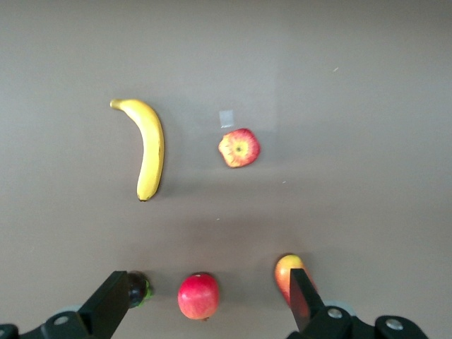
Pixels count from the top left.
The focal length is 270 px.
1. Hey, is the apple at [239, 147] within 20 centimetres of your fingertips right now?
no
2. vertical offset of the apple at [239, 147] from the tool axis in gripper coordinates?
up: 7.7 centimetres
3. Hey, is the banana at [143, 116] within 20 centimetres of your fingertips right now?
no
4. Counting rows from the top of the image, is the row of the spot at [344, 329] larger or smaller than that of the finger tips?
larger
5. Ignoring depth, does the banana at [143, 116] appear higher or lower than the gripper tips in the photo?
higher
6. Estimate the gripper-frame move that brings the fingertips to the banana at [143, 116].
left: 13.9 centimetres, up: 13.3 centimetres, forward: 32.8 centimetres
